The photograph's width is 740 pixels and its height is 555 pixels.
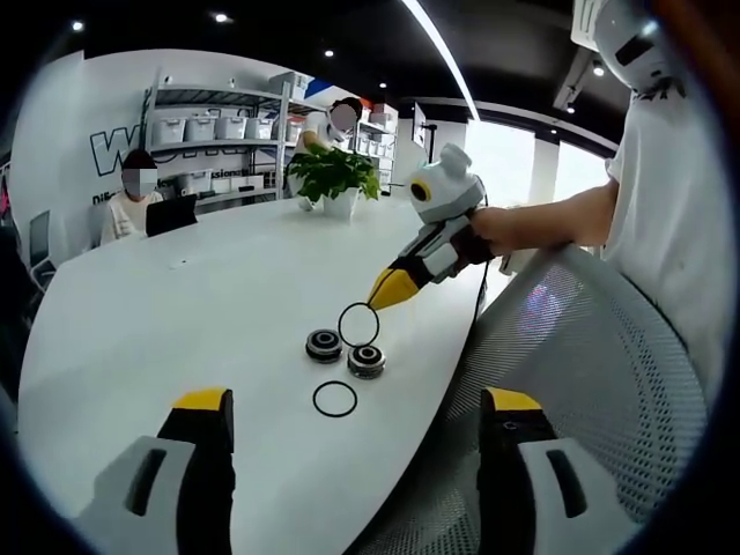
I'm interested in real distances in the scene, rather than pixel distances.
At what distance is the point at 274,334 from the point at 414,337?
7.34 inches

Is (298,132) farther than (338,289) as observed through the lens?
Yes

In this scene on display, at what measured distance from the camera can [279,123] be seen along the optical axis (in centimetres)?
211.7

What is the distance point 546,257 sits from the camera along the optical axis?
276 millimetres

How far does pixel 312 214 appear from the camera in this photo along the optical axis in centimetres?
98.3

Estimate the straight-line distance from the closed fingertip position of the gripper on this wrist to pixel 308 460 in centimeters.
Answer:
10.9

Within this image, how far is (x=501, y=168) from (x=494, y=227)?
18.817ft

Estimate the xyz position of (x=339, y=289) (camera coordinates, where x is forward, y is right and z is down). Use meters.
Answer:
(0.423, -0.045, 0.015)

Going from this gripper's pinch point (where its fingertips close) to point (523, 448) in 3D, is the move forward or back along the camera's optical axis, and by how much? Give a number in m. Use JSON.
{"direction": "back", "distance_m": 0.060}

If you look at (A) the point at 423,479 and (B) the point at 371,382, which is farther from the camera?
(B) the point at 371,382

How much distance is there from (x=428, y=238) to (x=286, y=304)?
0.231 m

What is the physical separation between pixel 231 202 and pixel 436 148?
475.3 centimetres

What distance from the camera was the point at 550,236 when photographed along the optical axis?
0.805 feet

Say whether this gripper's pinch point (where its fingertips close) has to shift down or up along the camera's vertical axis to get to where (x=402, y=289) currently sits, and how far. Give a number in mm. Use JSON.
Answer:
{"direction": "up", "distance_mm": 50}

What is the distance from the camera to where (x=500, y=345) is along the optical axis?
28.5 centimetres

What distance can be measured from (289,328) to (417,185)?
0.784 ft

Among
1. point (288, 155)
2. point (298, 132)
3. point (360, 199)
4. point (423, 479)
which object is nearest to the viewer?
point (423, 479)

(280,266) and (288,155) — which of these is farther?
(288,155)

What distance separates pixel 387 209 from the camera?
48.64 inches

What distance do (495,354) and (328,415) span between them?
22.3 cm

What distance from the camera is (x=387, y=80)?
365.0cm

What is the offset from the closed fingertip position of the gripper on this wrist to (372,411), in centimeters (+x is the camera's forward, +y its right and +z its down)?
(9.6, 0.4, 6.6)

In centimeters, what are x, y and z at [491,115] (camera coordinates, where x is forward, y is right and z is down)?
(398.1, 283.7, -371.3)

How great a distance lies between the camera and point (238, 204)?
2582 millimetres

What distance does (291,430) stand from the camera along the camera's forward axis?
181 millimetres

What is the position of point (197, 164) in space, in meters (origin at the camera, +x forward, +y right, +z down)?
(1.984, -1.834, -1.272)

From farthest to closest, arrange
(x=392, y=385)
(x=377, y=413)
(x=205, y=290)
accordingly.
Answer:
(x=205, y=290), (x=392, y=385), (x=377, y=413)
